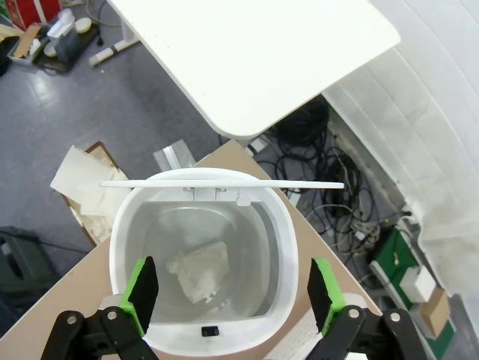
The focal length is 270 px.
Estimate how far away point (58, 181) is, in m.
0.879
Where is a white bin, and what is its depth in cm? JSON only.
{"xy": [124, 232], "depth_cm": 17.3}
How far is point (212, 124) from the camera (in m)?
0.362
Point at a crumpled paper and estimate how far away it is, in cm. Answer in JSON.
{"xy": [198, 270], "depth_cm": 29.1}
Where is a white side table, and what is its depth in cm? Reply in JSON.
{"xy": [248, 53], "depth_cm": 39.9}
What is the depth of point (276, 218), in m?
0.204
